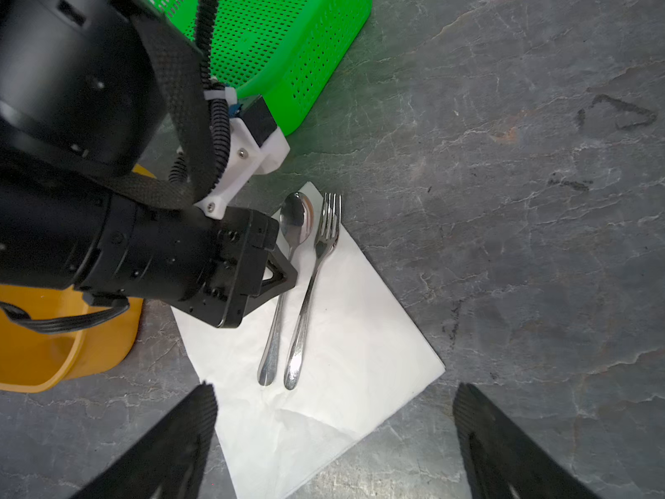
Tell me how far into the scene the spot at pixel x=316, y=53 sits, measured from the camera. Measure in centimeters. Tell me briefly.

The spot at pixel x=316, y=53 has a depth from the camera of 26.1 cm.

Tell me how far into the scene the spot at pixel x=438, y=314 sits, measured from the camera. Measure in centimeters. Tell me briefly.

The spot at pixel x=438, y=314 has a depth from the camera of 22.3 cm.

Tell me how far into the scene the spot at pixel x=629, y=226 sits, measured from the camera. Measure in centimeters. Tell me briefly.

The spot at pixel x=629, y=226 has a depth from the camera of 19.7 cm.

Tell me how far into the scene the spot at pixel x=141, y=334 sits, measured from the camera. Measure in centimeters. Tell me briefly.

The spot at pixel x=141, y=334 has a depth from the camera of 31.4 cm.

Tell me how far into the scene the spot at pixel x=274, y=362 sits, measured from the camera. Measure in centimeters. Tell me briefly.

The spot at pixel x=274, y=362 has a depth from the camera of 25.3 cm.

